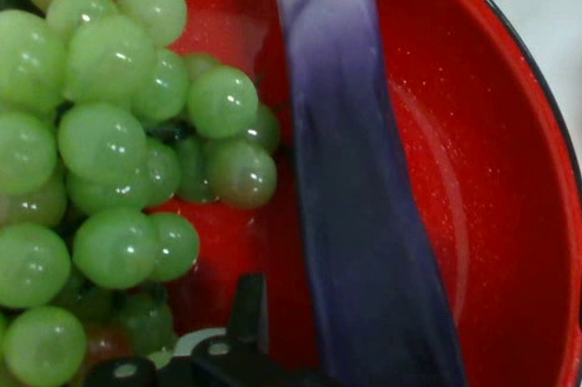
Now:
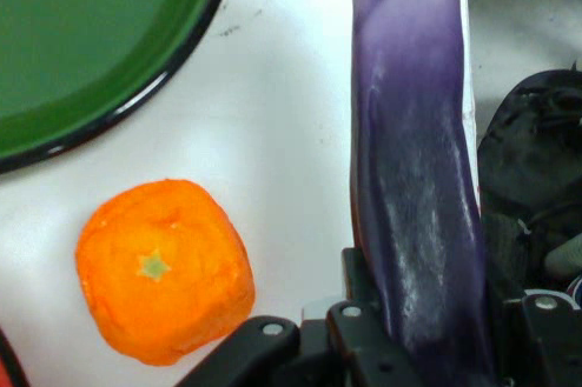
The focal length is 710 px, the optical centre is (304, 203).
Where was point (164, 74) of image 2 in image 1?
out of view
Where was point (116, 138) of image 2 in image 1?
out of view
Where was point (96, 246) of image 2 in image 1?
out of view
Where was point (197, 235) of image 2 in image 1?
out of view
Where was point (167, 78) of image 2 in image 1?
out of view
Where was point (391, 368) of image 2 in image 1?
on the gripper
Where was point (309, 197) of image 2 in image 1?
out of view
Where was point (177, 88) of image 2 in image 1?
out of view
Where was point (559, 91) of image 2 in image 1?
out of view
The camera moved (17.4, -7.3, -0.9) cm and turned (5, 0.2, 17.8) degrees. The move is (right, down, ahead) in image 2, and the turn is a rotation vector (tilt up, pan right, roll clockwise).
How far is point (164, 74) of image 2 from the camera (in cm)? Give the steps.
Match in image 1: out of view, so can't triangulate
Estimated depth ≈ 26.7 cm
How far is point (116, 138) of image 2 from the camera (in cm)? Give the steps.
Match in image 1: out of view, so can't triangulate
Estimated depth ≈ 28.7 cm
